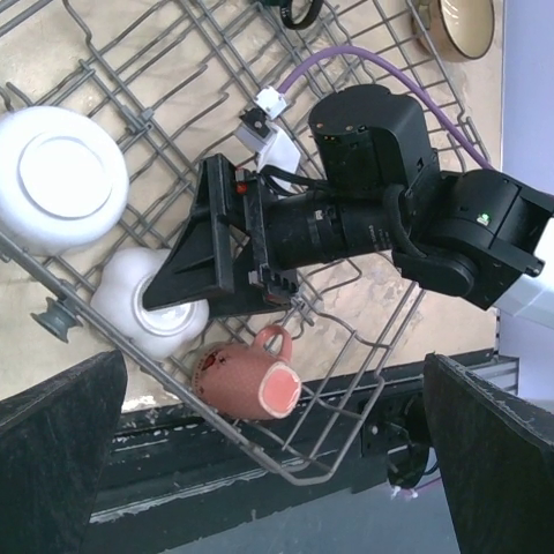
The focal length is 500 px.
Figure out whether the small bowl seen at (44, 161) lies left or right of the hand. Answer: For the small bowl seen at (44, 161), it's left.
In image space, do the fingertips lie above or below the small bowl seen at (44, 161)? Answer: In the frame, the fingertips are below the small bowl seen at (44, 161).
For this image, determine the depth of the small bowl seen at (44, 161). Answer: Roughly 32.7 centimeters from the viewpoint.
